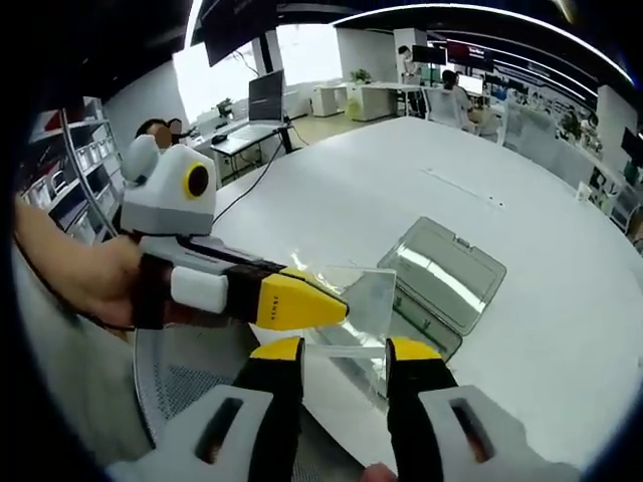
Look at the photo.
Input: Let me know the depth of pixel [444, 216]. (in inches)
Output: 16.7
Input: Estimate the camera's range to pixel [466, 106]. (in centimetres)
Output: 160.4
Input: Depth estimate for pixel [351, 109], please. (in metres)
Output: 3.548
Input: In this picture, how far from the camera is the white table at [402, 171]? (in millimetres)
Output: 575
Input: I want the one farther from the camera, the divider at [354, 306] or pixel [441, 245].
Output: pixel [441, 245]
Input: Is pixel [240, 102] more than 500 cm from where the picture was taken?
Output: no
